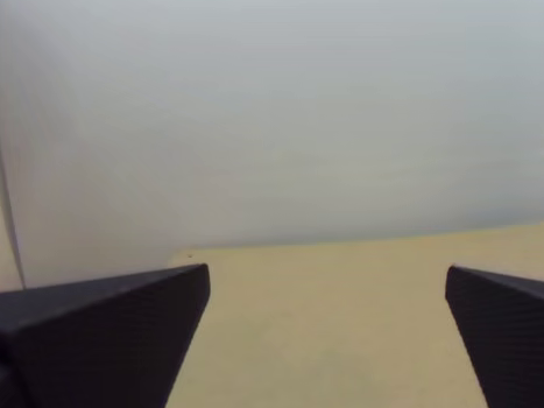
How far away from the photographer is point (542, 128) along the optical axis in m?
0.516

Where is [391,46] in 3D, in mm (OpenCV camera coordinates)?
(165, -221, 514)

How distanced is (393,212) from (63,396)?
0.566 m

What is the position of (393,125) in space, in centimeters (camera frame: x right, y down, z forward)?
(17.1, -11.1, 54.5)

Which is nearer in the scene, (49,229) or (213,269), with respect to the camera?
(213,269)

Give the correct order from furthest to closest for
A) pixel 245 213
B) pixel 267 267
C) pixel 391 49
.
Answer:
pixel 245 213 > pixel 391 49 > pixel 267 267

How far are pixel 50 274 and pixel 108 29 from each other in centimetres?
45.8

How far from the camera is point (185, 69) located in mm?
556

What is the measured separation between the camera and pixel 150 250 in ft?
2.096

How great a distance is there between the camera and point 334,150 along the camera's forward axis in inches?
22.23

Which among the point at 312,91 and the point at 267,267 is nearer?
the point at 267,267

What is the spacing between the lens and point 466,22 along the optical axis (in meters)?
0.489

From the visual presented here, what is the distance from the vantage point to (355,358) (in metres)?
0.283

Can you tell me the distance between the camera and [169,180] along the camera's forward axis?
60.4 cm

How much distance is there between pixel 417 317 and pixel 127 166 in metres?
0.480

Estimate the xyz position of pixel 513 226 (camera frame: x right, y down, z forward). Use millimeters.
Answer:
(312, 35, 457)

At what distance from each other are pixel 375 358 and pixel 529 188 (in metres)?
0.443

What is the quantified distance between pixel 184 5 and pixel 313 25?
194 millimetres

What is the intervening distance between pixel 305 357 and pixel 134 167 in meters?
0.430

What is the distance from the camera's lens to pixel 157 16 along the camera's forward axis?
54.0 centimetres

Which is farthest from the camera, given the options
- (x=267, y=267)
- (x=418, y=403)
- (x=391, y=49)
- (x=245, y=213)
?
(x=245, y=213)

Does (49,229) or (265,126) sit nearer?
(265,126)

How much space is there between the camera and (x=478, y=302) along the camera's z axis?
3.36 inches
